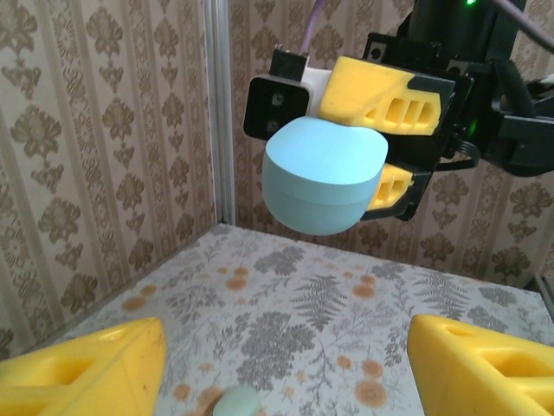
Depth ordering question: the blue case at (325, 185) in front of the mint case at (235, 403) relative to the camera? yes
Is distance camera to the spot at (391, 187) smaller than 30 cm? yes
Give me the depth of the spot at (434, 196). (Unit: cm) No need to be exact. 70 cm
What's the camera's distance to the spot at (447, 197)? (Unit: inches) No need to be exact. 27 in
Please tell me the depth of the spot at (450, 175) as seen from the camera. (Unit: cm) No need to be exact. 68 cm
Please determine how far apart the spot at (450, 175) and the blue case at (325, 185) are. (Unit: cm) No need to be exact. 67 cm
